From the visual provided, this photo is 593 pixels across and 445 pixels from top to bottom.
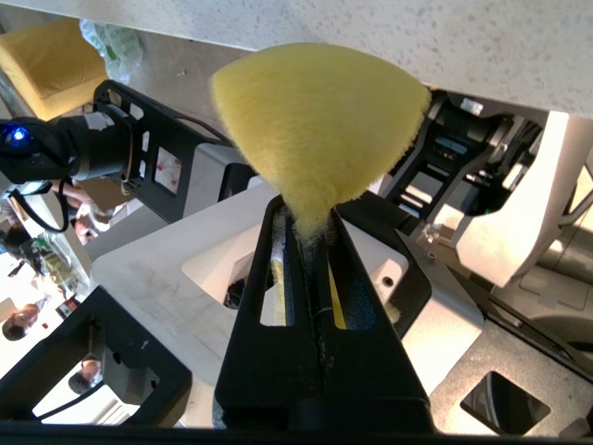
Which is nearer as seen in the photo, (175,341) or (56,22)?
(175,341)

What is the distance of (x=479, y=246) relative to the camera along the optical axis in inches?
41.29

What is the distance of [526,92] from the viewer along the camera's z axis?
23.7cm

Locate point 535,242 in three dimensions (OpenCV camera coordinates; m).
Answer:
(0.543, 0.046, 0.952)

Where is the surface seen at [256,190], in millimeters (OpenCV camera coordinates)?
(-44, -34, 420)

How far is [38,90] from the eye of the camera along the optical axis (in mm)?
1805

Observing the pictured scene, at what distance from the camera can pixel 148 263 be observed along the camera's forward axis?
0.936ft

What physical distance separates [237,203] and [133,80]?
193.7 cm

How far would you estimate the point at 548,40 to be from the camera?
0.715ft

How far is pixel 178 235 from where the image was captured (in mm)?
320

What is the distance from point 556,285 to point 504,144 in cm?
47.6

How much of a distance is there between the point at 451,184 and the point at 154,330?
31.66 inches

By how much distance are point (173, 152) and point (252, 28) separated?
0.803 ft

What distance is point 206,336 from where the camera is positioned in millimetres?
247

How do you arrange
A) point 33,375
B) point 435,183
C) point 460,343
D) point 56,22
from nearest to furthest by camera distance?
point 33,375
point 460,343
point 435,183
point 56,22

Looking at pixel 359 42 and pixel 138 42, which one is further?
pixel 138 42

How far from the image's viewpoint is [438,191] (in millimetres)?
920
